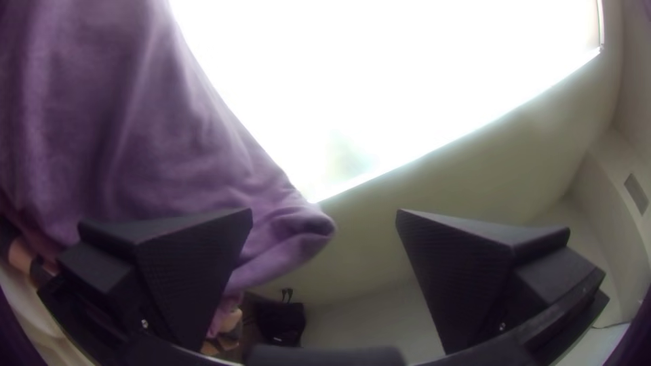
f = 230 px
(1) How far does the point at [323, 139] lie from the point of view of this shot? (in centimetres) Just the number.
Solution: 49.7
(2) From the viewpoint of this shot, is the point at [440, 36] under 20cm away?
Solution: No
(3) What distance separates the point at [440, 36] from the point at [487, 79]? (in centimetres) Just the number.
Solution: 16.9
